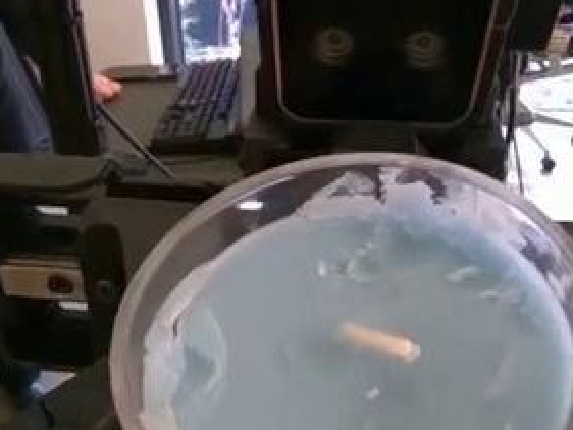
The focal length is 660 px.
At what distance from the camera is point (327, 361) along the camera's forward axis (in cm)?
7.5

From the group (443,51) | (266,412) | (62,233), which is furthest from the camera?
(62,233)

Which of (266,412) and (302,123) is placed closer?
(266,412)

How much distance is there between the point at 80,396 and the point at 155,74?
1.45 m

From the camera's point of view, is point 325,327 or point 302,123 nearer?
point 325,327

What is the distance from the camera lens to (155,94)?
1.34 meters

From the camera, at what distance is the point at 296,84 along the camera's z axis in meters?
0.13

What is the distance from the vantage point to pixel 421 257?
0.08 meters

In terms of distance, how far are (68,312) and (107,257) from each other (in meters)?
0.03

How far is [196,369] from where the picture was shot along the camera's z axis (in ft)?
0.25

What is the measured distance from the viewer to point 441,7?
12.3 cm

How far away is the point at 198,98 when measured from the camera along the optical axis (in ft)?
4.17

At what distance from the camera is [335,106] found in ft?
0.44

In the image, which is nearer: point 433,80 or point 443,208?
point 443,208

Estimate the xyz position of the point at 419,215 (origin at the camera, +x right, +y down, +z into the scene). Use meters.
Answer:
(0.017, 0.000, 0.083)

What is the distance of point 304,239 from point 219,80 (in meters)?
1.31

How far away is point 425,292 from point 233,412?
0.03 metres

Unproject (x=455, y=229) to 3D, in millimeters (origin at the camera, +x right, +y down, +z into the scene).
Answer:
(21, 2, 81)

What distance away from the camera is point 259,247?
0.277 feet

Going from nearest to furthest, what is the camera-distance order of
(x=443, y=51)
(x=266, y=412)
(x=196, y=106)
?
1. (x=266, y=412)
2. (x=443, y=51)
3. (x=196, y=106)

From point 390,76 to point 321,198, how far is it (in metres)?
0.06

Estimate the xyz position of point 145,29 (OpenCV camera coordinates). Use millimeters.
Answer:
(-680, -900, 3230)
